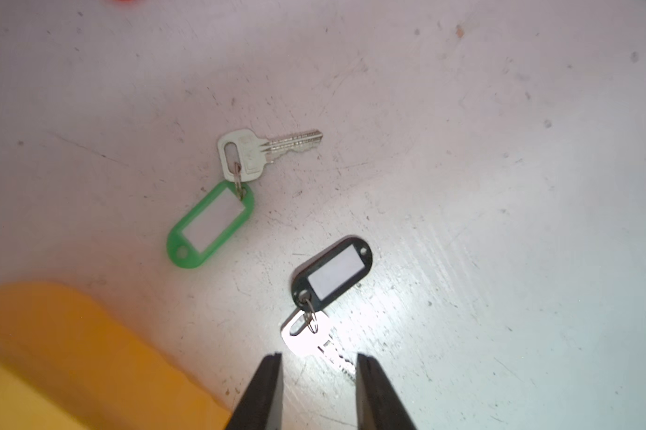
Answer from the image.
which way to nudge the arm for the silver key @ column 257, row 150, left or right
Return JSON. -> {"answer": "left"}
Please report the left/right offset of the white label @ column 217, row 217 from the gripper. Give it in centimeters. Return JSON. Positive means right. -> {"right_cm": -4.8}
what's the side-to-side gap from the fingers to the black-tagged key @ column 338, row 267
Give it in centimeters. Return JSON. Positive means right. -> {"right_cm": 1.2}
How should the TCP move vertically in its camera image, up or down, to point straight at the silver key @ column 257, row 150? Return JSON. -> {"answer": "up"}
